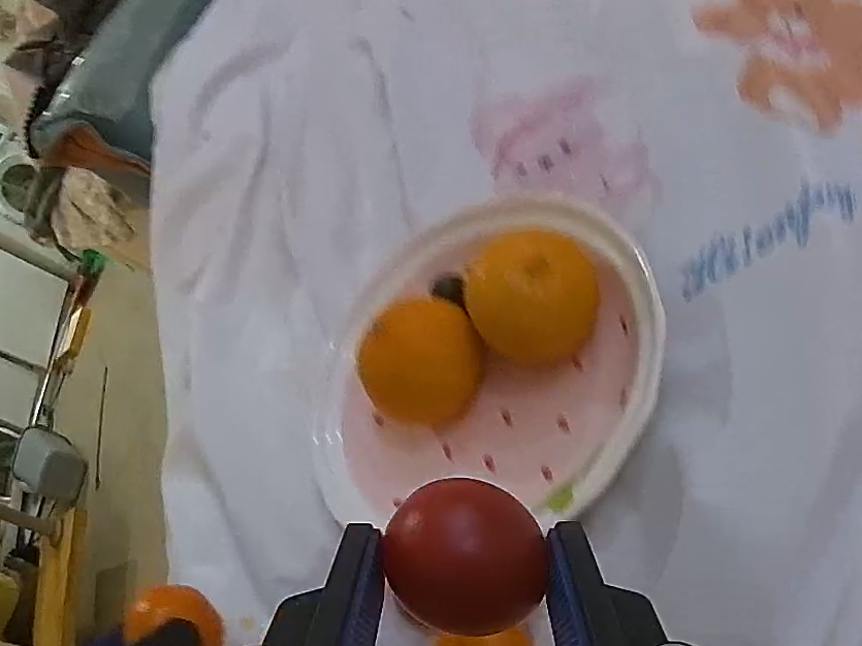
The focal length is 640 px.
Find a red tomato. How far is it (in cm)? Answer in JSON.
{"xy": [464, 549], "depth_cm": 11.2}
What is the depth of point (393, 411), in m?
0.311
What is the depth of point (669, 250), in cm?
28.8
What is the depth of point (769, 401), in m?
0.229
